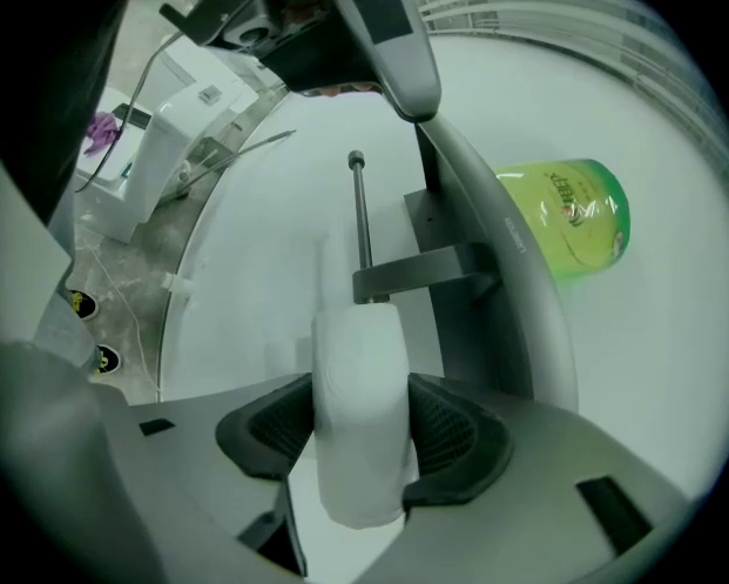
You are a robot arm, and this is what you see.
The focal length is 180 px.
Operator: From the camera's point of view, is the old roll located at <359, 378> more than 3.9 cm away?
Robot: Yes
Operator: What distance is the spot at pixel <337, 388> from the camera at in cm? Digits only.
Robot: 7.4
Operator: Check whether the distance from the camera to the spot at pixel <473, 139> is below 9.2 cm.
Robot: No
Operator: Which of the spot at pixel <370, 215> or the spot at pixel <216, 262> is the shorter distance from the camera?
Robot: spot at pixel <370, 215>
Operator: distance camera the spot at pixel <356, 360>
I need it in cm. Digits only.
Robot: 7.7
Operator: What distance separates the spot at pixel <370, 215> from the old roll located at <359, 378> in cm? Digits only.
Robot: 20.3
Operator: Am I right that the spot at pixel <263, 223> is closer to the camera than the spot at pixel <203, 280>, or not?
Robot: Yes
